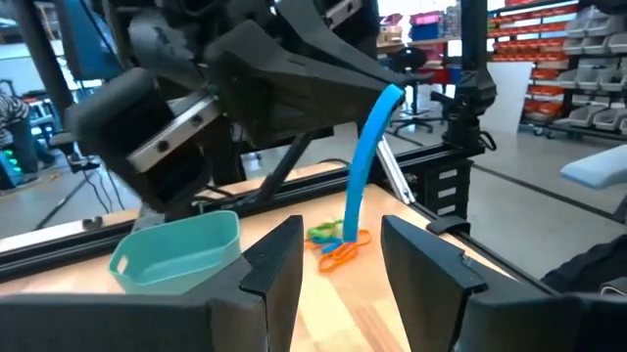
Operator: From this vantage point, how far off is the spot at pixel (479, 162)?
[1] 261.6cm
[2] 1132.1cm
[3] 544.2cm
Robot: 1
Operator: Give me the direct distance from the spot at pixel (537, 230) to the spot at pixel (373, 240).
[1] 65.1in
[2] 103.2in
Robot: 1
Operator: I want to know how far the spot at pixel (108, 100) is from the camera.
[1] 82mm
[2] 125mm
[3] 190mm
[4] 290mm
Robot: 2
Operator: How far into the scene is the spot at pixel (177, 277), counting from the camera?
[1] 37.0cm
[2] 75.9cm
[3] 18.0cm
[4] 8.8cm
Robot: 1
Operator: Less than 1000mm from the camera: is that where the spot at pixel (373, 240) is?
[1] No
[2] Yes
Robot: 2
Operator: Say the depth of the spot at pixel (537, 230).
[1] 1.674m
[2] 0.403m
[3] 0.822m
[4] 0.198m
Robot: 1
